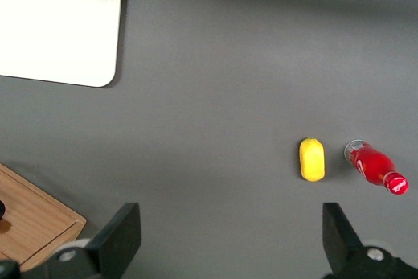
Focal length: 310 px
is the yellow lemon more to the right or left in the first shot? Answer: right
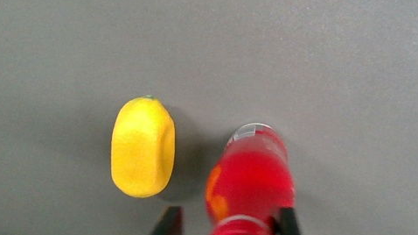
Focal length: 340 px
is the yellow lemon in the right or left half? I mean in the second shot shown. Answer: left
